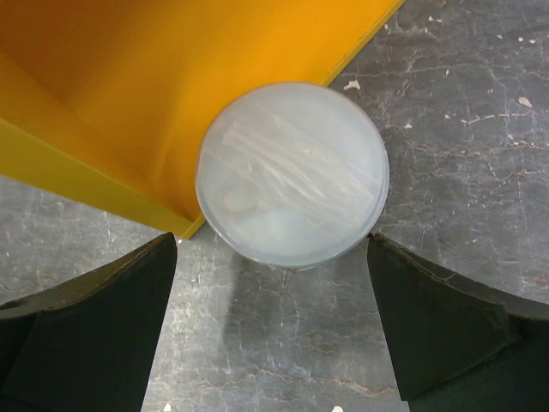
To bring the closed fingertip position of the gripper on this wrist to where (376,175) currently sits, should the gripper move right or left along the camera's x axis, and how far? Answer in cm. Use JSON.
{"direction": "right", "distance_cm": 4.0}

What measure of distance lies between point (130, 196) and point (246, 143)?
48mm

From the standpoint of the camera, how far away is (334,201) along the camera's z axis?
0.402ft

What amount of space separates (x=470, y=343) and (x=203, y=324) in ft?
0.523

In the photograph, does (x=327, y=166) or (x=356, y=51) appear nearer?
(x=327, y=166)

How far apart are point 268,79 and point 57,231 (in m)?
0.172

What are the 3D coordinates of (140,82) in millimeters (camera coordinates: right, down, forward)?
(-91, -84, 226)

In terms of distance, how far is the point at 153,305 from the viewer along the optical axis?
121 mm

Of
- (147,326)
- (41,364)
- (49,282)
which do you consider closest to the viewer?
(41,364)

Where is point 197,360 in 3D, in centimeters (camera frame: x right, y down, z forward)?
(-4.5, 9.1, 19.7)

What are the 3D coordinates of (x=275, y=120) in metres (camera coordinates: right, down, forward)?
(0.001, -0.034, 0.131)

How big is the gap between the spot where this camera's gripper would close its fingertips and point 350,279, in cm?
7.5

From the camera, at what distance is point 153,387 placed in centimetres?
19.5

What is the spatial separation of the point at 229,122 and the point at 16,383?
10.2 cm

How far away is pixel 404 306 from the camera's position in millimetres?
108

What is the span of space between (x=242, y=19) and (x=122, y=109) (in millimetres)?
103

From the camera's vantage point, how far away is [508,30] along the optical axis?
228 mm

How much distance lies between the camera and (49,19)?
24.1 centimetres

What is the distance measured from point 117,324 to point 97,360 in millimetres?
12

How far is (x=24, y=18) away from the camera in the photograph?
0.243m

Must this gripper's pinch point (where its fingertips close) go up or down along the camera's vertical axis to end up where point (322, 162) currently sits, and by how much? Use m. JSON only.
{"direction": "up", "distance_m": 0.034}

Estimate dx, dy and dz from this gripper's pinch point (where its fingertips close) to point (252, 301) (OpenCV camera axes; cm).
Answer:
(-1.1, 4.0, 5.2)

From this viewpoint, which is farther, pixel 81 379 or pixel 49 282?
pixel 49 282

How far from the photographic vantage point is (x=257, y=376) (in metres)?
0.193

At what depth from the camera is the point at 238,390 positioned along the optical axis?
0.629 feet

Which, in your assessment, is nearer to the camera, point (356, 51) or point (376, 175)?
point (376, 175)

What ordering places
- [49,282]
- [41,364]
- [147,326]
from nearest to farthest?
[41,364]
[147,326]
[49,282]
